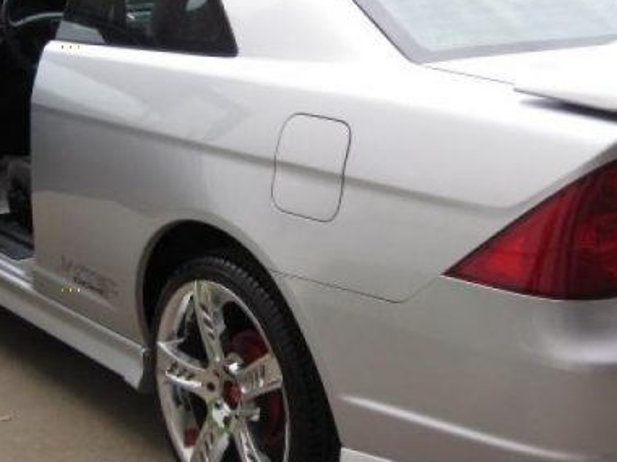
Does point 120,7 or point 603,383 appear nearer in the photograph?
point 603,383

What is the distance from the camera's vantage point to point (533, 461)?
8.36ft

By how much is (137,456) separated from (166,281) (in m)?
0.59

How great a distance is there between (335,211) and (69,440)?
151cm

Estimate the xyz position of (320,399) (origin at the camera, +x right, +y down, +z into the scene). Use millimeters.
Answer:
(28, 380, 3046)

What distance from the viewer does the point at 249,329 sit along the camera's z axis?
10.9 feet

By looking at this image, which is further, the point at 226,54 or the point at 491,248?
the point at 226,54

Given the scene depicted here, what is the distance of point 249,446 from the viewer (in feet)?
10.8

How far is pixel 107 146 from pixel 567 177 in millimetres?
1555

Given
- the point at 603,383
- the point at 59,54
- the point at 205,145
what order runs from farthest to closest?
the point at 59,54
the point at 205,145
the point at 603,383

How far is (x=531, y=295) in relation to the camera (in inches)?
98.4

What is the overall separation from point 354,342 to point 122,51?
127cm

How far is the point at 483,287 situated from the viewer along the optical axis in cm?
256

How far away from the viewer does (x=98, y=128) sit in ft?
12.1

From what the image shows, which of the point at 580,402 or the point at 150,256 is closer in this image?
the point at 580,402

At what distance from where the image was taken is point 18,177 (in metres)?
5.08

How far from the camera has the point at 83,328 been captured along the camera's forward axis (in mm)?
3932

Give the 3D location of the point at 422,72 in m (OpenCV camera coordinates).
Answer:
(0.24, -0.34, 2.86)

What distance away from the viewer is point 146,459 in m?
3.87

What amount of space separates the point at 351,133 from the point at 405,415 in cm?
60

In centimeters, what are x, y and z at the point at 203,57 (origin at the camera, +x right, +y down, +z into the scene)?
(-26, -43, 338)

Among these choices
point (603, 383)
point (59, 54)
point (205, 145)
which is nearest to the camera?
point (603, 383)

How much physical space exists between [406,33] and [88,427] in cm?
171
